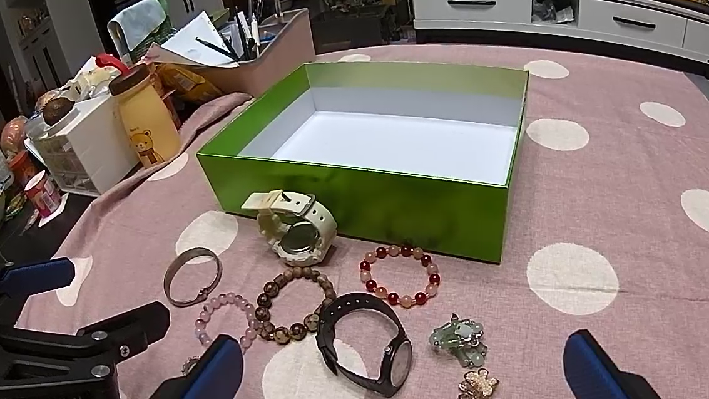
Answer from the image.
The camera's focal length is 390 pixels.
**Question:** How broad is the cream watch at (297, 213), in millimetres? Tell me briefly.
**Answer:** roughly 65 millimeters

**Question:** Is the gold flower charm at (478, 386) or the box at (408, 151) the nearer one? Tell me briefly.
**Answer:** The gold flower charm.

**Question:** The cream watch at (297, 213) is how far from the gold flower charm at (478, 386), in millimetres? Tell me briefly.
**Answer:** Around 168 millimeters, point to point.

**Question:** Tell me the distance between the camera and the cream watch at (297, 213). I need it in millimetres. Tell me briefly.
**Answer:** Close to 268 millimeters.

